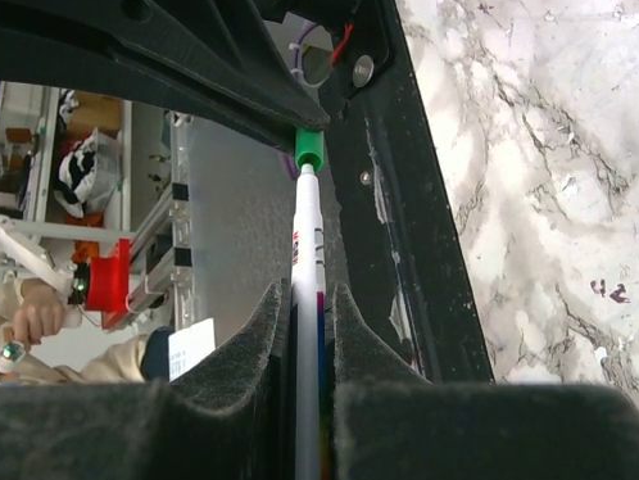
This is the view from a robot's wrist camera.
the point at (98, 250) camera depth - 2.145 metres.
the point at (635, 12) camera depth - 0.264 metres.
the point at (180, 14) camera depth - 0.195 metres.
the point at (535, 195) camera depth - 0.307 metres.
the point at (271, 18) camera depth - 0.442 metres.
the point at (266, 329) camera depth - 0.107 metres.
